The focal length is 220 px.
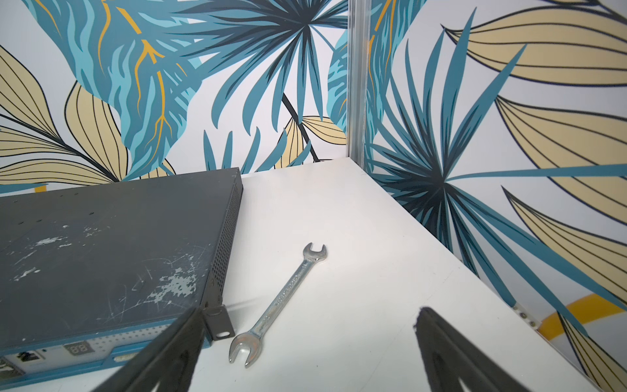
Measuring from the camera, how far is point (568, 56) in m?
0.18

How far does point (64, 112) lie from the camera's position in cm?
40.8

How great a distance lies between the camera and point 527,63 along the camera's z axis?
0.670 feet

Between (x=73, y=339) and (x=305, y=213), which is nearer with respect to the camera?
(x=73, y=339)

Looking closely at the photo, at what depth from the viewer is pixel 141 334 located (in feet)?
0.59

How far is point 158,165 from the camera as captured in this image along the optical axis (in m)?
0.49

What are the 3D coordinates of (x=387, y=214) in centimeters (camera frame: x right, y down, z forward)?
(12.4, 3.1, 34.4)

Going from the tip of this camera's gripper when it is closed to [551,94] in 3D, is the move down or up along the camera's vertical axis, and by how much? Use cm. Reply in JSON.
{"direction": "up", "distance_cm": 13.1}

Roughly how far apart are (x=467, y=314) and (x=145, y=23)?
61.0 cm

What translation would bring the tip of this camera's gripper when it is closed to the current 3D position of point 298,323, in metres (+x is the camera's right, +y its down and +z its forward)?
(-0.010, 0.066, 0.116)

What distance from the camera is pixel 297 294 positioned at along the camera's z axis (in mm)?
237

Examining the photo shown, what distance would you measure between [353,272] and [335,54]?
43.8 cm

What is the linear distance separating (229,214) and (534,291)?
36.9 centimetres

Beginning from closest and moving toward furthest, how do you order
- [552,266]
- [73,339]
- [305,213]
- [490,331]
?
1. [73,339]
2. [490,331]
3. [552,266]
4. [305,213]

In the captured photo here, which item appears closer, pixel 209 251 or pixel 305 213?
pixel 209 251

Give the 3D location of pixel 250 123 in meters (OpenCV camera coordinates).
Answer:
(-0.130, -0.147, 0.499)

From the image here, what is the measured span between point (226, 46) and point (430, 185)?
1.463ft

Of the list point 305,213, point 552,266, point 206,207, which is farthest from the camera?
point 305,213

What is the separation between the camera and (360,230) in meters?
0.32

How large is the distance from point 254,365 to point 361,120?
49.2 centimetres

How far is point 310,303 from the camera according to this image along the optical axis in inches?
8.96

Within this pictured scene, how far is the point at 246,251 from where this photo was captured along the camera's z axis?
298 mm

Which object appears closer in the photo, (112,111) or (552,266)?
(552,266)

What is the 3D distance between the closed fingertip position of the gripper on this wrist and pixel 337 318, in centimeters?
13.5

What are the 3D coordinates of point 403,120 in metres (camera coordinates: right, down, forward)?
(0.169, -0.122, 0.391)

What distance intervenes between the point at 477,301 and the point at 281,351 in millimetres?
195

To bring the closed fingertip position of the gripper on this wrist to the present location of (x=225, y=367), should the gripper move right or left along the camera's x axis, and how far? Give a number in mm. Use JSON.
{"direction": "left", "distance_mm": 70}
